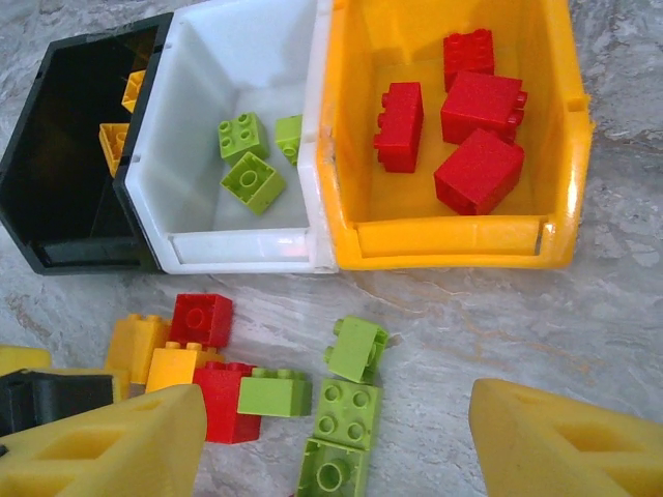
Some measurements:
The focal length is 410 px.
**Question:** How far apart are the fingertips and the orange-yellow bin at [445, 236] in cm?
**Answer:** 13

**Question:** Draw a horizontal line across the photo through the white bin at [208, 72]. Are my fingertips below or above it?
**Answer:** Below

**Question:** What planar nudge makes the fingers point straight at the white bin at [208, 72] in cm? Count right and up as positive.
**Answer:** (-9, 6)

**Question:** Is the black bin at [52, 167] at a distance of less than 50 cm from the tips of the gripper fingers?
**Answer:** Yes

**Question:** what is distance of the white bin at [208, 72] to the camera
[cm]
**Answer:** 30

